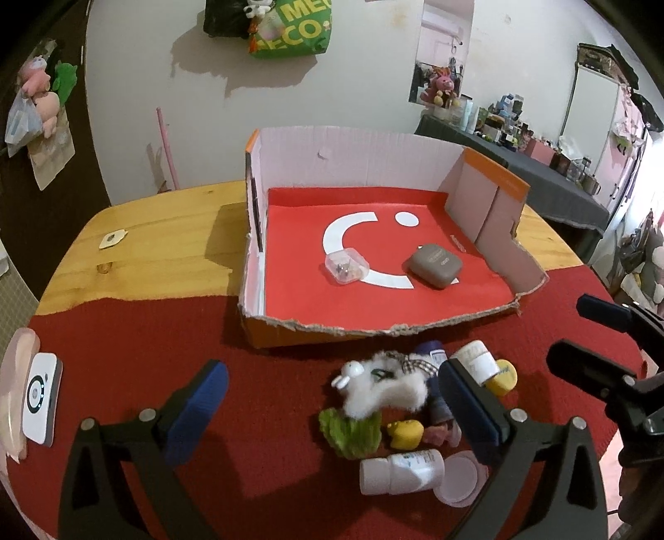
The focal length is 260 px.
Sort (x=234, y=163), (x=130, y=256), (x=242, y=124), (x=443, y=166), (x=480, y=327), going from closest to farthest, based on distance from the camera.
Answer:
(x=480, y=327) → (x=130, y=256) → (x=443, y=166) → (x=242, y=124) → (x=234, y=163)

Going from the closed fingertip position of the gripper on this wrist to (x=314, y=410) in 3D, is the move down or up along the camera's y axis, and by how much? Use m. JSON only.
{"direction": "down", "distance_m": 0.048}

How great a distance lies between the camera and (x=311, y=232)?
284 mm

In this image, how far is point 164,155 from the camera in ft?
3.29

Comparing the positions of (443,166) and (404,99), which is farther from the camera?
(404,99)

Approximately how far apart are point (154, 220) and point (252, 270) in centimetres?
25.0

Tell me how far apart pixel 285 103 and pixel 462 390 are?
51.09 inches

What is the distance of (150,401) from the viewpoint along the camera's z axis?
0.463 ft

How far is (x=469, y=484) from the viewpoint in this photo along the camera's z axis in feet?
0.38

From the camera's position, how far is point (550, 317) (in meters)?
0.23

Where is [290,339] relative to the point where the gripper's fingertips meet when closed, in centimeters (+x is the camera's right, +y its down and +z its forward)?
(-2.8, 0.0, 3.5)

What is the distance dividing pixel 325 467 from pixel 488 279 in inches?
9.61

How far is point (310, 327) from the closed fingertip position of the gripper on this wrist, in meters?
0.03

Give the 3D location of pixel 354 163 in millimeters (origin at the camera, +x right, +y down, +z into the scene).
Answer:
(28, -156, 293)

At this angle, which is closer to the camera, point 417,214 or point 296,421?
point 296,421

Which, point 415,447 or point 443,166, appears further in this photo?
point 443,166

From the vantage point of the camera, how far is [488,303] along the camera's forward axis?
22.2 cm

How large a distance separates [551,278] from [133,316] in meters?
0.53

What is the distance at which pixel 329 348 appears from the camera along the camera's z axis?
0.623ft

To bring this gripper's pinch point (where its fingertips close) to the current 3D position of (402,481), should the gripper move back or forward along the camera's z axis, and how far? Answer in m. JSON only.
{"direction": "back", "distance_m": 0.023}

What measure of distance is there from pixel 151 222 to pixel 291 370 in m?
0.31

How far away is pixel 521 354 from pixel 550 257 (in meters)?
0.27

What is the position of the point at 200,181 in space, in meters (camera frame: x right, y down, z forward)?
(-0.718, -0.576, 1.161)

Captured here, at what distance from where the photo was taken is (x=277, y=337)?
16.2 cm

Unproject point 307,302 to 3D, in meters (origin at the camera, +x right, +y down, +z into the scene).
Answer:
(-0.021, 0.012, 0.213)

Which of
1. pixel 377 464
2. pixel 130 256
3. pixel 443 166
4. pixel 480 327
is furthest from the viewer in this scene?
pixel 443 166

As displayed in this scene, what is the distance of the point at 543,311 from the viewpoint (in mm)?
232
